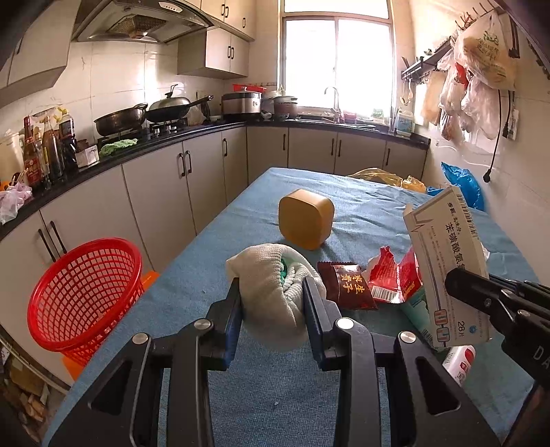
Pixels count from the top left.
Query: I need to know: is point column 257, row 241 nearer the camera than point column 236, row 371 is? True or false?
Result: False.
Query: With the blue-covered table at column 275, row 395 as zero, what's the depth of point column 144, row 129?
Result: The depth of point column 144, row 129 exceeds that of the blue-covered table at column 275, row 395 by 78.9cm.
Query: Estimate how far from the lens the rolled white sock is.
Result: Seen from the camera, the rolled white sock lies at a depth of 9.4cm.
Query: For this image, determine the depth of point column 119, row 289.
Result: The depth of point column 119, row 289 is 28.8cm.
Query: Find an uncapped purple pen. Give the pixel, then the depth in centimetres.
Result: This image doesn't seem to have an uncapped purple pen in it.
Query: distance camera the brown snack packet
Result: The distance from the camera to the brown snack packet comes out to 17.1cm.
